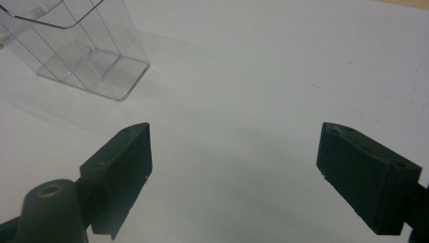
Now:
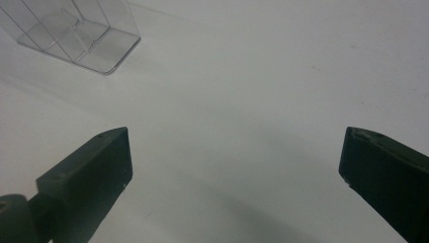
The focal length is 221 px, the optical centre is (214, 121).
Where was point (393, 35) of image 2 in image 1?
[387, 50]
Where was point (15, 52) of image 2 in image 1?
[35, 83]
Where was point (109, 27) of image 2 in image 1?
[120, 55]
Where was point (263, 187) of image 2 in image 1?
[273, 203]
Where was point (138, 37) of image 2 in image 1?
[147, 64]
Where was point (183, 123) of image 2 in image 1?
[194, 144]
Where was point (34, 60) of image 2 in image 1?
[53, 90]
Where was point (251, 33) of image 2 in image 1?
[253, 55]
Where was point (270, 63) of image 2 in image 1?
[272, 82]
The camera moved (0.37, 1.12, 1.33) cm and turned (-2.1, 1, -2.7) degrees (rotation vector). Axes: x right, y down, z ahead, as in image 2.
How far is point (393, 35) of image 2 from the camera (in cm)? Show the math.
Match in image 1: (387, 50)
Lens distortion: small
Without the rotation = (387, 50) rotated by (2.1, -1, 2.7) degrees = (386, 50)
Disparity in y = 50 - 35 = 15 px
Pixels from centre = 50 - 121 = -71 px
Depth = (focal length × move down - pixels from centre × move ahead) / disparity = (221 × 1.12 - (-71) × 1.33) / 15 = (247.52 - (-94.43)) / 15 = 341.95 / 15 = 22.8 cm
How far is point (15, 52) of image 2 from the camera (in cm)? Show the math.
Match in image 1: (35, 83)
Lens distortion: small
Without the rotation = (35, 83) rotated by (2.1, -1, 2.7) degrees = (29, 65)
Disparity in x = 29 - 15 = 14 px
Pixels from centre = 29 - 214 = -185 px
Depth = (focal length × move right - pixels from centre × move ahead) / disparity = (221 × 0.37 - (-185) × 1.33) / 14 = (81.77 - (-246.05)) / 14 = 327.82 / 14 = 23.4 cm
